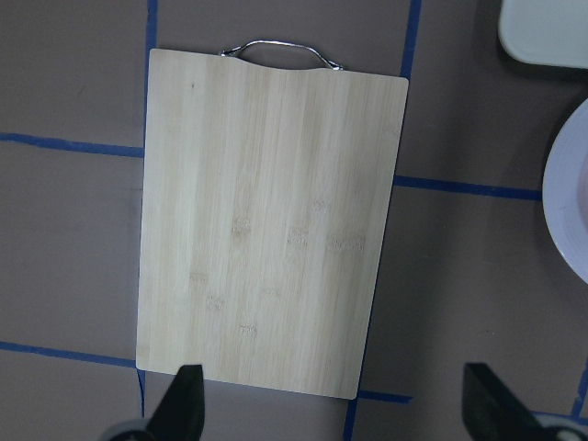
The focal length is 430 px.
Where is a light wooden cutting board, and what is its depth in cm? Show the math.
Pixel: (266, 220)
Endpoints: (235, 383), (282, 43)
Span in the image = √((282 − 235)² + (383 − 43)²) = 343 px
True span ≈ 35.2 cm
Distance = focal length × true span / span in the image = 430 × 35.2 / 343 = 44.1 cm
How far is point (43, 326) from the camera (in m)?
0.475
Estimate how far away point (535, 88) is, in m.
0.392
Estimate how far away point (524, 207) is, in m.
0.415
